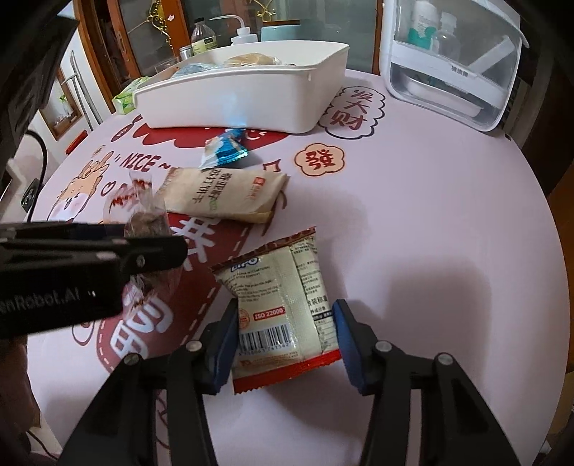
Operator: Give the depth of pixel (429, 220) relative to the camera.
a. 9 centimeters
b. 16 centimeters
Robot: b
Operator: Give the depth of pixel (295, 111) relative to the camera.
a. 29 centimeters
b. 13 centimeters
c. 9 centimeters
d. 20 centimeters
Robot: d
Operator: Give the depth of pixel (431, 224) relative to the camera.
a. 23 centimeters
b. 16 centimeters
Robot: b
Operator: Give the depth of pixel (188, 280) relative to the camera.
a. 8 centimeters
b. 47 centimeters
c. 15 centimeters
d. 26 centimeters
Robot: c
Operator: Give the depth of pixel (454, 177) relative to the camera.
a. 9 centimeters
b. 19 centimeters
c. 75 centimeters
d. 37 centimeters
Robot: b
